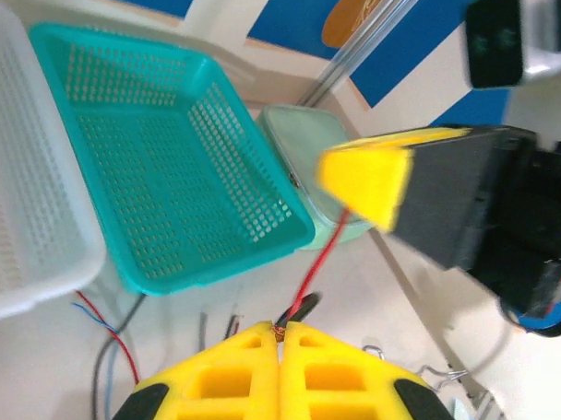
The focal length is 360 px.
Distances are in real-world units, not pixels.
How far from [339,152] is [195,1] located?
49.0 cm

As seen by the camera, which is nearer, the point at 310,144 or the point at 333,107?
the point at 310,144

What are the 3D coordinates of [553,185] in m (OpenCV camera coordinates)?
(0.106, -0.010, 0.141)

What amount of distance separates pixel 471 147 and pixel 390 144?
0.100 ft

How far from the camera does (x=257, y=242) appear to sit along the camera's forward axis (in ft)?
1.734

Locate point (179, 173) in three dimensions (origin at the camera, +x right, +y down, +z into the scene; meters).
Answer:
(-0.151, -0.054, 0.540)

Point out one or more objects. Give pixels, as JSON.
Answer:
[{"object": "red strand", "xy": [321, 256]}]

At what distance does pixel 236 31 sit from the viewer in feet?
2.015

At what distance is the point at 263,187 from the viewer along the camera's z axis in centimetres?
52.6

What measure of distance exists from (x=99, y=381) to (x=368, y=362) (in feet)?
1.177

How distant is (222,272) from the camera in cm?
36.7

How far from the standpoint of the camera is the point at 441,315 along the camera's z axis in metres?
0.751

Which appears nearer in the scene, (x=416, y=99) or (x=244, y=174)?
(x=244, y=174)

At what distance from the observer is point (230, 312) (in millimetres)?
467

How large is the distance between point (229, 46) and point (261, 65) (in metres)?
0.098

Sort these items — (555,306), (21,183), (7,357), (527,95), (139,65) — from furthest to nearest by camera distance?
1. (139,65)
2. (21,183)
3. (7,357)
4. (527,95)
5. (555,306)

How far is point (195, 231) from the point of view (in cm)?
50.0

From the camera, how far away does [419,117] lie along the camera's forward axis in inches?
28.92
